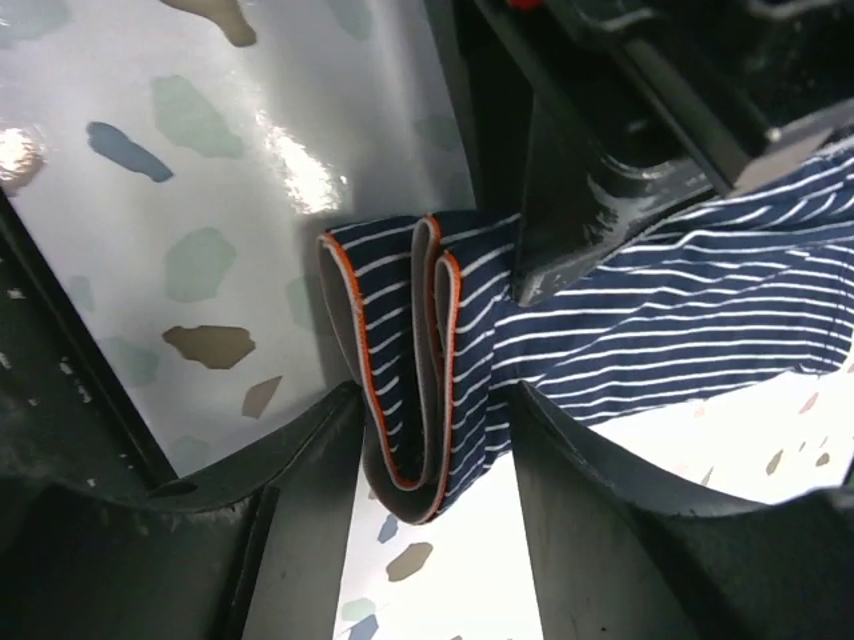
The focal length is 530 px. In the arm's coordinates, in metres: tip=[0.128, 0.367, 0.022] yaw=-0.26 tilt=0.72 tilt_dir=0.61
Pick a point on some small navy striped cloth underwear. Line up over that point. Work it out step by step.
Small navy striped cloth underwear: at (727, 299)
Going straight down, the gripper lands at: (432, 391)
Gap right in the picture ≈ 0.121 m
Gap up in the picture ≈ 0.012 m
Picture right, in the arm's axes = (cos(yaw), sin(yaw)) = (cos(-0.26), sin(-0.26)) = (0.966, -0.257)
Picture up, in the arm's axes = (-sin(yaw), cos(yaw)) = (0.257, 0.966)
Move = gap right × picture right + gap up × picture up = 0.121 × (0.966, -0.257) + 0.012 × (0.257, 0.966) = (0.120, -0.020) m
New position = tip + move = (0.128, 0.367) + (0.120, -0.020) = (0.248, 0.347) m
Length of the move = √(0.120² + (-0.020)²) = 0.122 m
Lined up already (within 0.02 m)? 0.122 ≥ 0.02, so no
